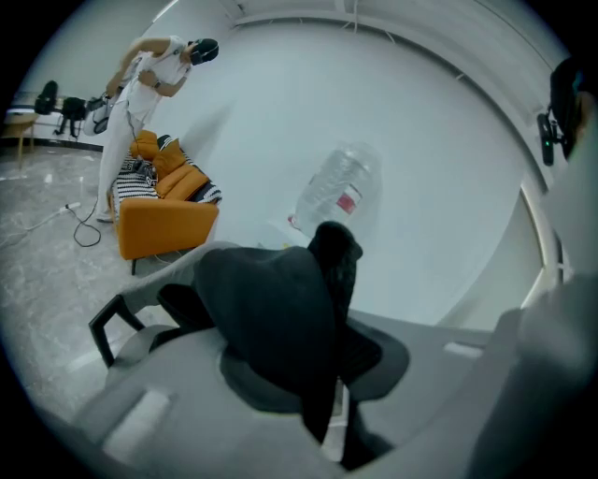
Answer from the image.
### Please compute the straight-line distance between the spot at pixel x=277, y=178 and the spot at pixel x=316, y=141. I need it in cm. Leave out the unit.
33.1

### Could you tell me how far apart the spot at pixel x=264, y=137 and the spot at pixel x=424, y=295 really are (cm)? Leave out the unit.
150.2

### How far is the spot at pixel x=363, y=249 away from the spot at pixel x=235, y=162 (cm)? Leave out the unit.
104.8

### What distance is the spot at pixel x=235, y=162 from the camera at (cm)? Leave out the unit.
89.6

